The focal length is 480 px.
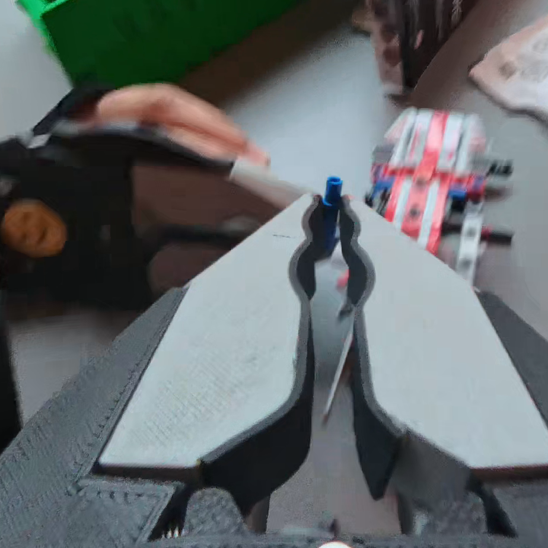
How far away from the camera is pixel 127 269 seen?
0.756ft

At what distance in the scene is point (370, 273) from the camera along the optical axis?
9.9 centimetres

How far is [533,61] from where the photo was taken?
0.300 metres

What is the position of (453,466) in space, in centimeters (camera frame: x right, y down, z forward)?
(2.5, 2.6, 6.3)

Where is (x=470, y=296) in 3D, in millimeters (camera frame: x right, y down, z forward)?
(39, 4, 90)

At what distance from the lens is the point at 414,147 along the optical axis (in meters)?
0.213

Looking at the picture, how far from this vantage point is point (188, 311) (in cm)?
9.4

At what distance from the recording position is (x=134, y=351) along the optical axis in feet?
0.282

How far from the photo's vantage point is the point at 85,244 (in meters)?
0.223

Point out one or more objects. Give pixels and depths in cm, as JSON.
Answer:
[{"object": "small blue plastic pin", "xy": [331, 200], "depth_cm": 13.4}]

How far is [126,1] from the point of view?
324 mm
